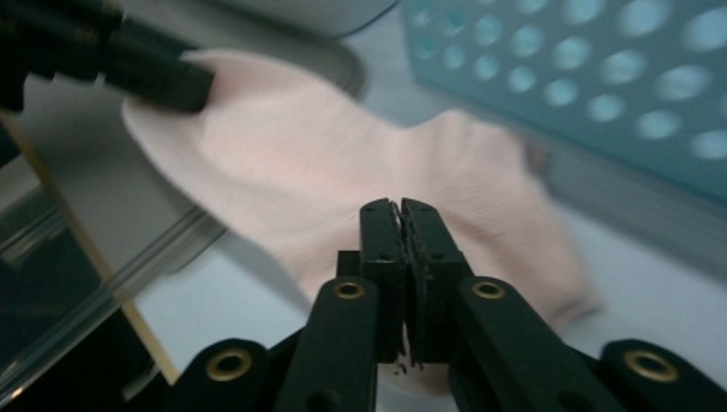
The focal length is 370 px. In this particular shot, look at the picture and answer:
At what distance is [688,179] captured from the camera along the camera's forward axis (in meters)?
0.117

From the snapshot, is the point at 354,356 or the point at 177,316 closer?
the point at 354,356

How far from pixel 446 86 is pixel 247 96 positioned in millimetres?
89

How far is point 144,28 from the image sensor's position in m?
0.163

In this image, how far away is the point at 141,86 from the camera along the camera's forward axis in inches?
6.11

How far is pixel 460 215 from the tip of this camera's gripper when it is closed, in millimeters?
22

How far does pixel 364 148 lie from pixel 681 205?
105 millimetres

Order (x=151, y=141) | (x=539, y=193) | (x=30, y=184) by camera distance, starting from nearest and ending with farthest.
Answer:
(x=539, y=193), (x=151, y=141), (x=30, y=184)

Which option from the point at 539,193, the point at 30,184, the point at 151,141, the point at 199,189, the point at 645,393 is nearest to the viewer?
the point at 645,393

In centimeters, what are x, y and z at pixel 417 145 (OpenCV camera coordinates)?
(1.9, -2.1, 12.6)

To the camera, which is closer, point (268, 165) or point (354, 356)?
point (354, 356)

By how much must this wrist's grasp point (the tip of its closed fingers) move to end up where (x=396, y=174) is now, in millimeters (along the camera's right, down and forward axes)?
(2, -19, 8)

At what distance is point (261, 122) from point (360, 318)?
108 millimetres

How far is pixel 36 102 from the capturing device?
0.245 meters

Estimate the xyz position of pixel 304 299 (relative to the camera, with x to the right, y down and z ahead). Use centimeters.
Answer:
(-2.0, 3.2, 12.8)

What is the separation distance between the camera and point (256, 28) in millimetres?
242

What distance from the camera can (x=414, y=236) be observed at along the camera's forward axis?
8.3cm

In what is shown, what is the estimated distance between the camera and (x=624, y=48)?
0.103 meters

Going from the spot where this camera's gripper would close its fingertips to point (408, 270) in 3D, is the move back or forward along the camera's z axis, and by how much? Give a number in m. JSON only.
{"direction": "back", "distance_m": 0.030}

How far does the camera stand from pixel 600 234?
0.394 ft

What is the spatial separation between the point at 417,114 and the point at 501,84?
1.52 inches

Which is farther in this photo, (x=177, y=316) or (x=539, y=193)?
(x=177, y=316)

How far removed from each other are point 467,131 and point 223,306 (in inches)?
4.04

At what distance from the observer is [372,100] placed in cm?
18.0

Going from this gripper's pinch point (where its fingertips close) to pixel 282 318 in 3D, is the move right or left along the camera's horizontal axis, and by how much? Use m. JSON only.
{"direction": "left", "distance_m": 0.036}

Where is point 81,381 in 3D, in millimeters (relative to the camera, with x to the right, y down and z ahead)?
(-169, 105, 222)

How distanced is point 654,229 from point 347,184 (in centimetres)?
9.9
